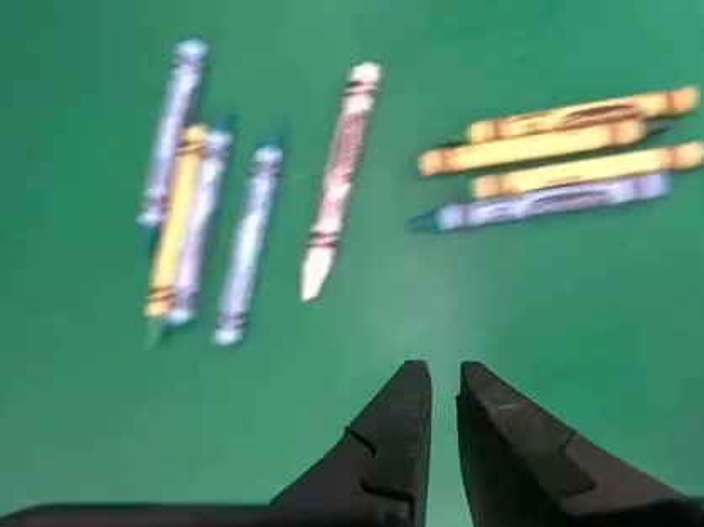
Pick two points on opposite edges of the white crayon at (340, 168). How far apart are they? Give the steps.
Real size ≈ 9.4 cm
Edge pixels: (308, 300), (367, 63)
Size in the image = √((367 - 308)² + (300 - 63)²) = 244 px
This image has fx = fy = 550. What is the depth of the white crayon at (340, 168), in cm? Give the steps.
Depth = focal length × real size / size in the image = 550 × 9.4 / 244 = 21.2 cm
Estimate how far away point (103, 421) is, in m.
0.222
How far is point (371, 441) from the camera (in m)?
0.071
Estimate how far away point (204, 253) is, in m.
0.221
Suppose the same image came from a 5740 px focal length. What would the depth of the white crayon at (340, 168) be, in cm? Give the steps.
Depth = focal length × real size / size in the image = 5740 × 9.4 / 244 = 221.1 cm
